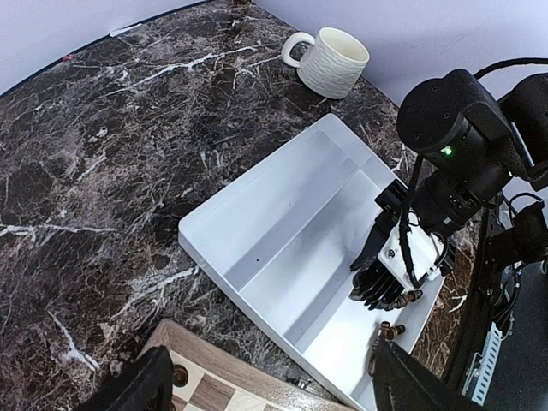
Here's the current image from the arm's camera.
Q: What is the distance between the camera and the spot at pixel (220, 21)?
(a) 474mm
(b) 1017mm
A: a
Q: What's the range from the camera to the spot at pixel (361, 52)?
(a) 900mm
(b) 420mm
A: b
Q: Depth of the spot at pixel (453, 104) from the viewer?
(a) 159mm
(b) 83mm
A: a
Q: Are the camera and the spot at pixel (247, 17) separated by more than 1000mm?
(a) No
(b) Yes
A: a
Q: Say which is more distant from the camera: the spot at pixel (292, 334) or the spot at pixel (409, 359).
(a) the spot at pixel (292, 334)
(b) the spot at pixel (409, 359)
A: a
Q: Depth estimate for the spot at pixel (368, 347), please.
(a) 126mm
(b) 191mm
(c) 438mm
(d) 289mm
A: d
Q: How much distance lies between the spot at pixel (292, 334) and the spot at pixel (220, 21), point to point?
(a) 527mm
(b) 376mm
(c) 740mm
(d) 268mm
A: a
